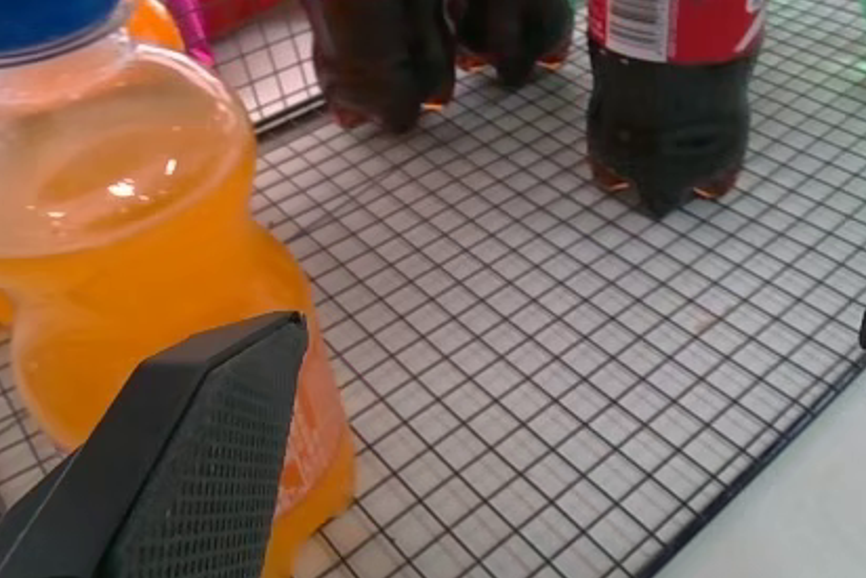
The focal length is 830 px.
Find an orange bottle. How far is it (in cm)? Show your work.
Pixel: (85, 169)
Endpoints: (15, 301), (253, 167)
Apparent size = sqrt((253 - 15)^2 + (301 - 167)^2) = 273 px
Real size: about 4.7 cm
Depth = focal length * real size / apparent size = 830 * 4.7 / 273 = 14.3 cm
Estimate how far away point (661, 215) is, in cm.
31.4
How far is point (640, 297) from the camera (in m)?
0.286
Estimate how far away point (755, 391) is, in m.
0.251
